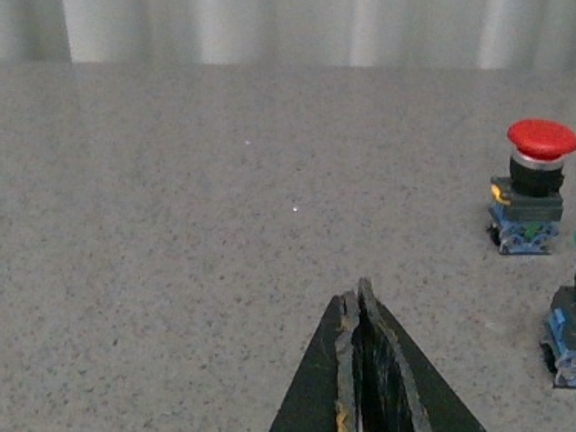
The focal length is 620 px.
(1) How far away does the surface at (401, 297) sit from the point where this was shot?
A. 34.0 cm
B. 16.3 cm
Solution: A
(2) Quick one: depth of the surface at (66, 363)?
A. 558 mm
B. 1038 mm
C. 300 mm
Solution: C
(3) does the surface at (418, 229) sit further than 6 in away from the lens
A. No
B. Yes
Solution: B
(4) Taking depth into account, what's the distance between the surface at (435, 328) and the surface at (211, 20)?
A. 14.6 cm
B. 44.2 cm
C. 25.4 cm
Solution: B
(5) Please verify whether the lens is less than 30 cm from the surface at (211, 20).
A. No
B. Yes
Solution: A
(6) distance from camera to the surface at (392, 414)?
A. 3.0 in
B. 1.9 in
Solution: A
